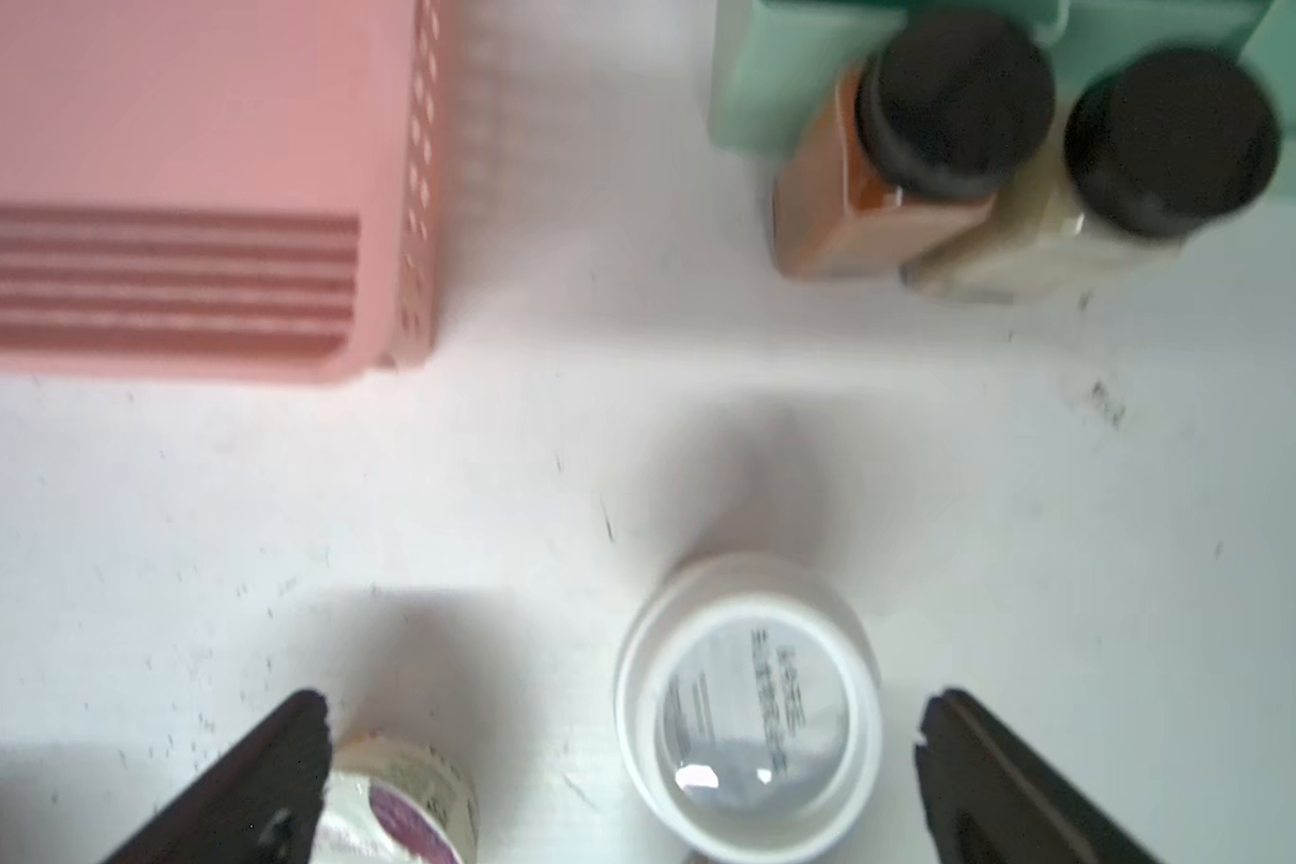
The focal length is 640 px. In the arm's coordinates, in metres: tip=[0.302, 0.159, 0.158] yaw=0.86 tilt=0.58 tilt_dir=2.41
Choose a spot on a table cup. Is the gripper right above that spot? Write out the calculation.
Table cup: pixel (752, 712)
Where the gripper would land: (618, 549)
Offset right in the image ≈ 0.036 m
Offset up in the image ≈ -0.028 m
Image right, in the arm's axes = (cos(yaw), sin(yaw)) = (cos(0.86), sin(0.86)) = (0.652, 0.758)
Image up, in the arm's axes = (-sin(yaw), cos(yaw)) = (-0.758, 0.652)
Move = offset right × image right + offset up × image up = 0.036 × (0.652, 0.758) + (-0.028) × (-0.758, 0.652) = (0.045, 0.009) m
New position = tip + move = (0.302, 0.159) + (0.045, 0.009) = (0.347, 0.168) m
Length of the move = √(0.045² + 0.009²) = 0.046 m
Lined up (within 0.02 m)? 0.046 ≥ 0.02, so no
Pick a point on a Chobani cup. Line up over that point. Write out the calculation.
Chobani cup: pixel (392, 838)
Where the gripper would land: (618, 549)
Offset right in the image ≈ -0.064 m
Offset up in the image ≈ -0.067 m
Image right, in the arm's axes = (cos(yaw), sin(yaw)) = (cos(0.86), sin(0.86)) = (0.652, 0.758)
Image up, in the arm's axes = (-sin(yaw), cos(yaw)) = (-0.758, 0.652)
Move = offset right × image right + offset up × image up = -0.064 × (0.652, 0.758) + (-0.067) × (-0.758, 0.652) = (0.009, -0.092) m
New position = tip + move = (0.302, 0.159) + (0.009, -0.092) = (0.311, 0.067) m
Length of the move = √(0.009² + (-0.092)²) = 0.092 m
Lined up before moving (within 0.02 m)? 0.092 ≥ 0.02, so no
